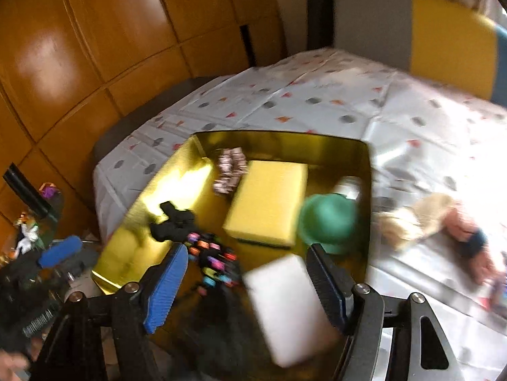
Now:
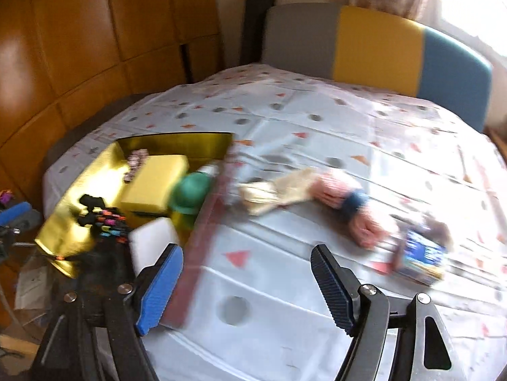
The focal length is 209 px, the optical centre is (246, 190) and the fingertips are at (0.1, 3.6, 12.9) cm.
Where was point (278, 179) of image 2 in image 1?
[415, 205]
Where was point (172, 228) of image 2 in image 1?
[305, 269]
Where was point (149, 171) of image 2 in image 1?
[257, 185]
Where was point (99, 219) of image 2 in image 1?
[193, 250]
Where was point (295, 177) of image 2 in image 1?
[435, 206]
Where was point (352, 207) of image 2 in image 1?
[477, 244]
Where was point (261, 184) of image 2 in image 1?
[405, 212]
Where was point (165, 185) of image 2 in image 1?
[288, 208]
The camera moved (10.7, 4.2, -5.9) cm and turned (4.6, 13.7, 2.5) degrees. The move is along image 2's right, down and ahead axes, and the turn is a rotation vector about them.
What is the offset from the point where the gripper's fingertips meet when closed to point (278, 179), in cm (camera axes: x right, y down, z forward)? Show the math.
Same point in image 1: (415, 205)
Lens distortion: too large to triangulate
Depth by eye ≈ 27.9 cm
Right of the camera = (x − centre x) × depth ÷ focal length = (278 − 246) × 27.9 ÷ 209 = 4.3 cm
Down from the camera = (y − centre y) × depth ÷ focal length = (179 − 190) × 27.9 ÷ 209 = -1.5 cm
From the fingertips = (right, down, depth) − fingertips = (4.3, -1.5, 27.9) − (0.1, 3.6, 12.9) = (4.2, -5.1, 15.0) cm
Would closing now pinch that exact spot? no
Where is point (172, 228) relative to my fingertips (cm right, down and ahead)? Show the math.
Same point in image 1: (305, 269)
Lens distortion: too large to triangulate
Depth by eye ≈ 24.1 cm
Right of the camera ≈ -9.0 cm
Down from the camera ≈ 4.6 cm
From the fingertips = (right, down, depth) − fingertips = (-9.0, 4.6, 24.1) − (0.1, 3.6, 12.9) = (-9.1, 1.0, 11.2) cm
Would closing now pinch that exact spot? no
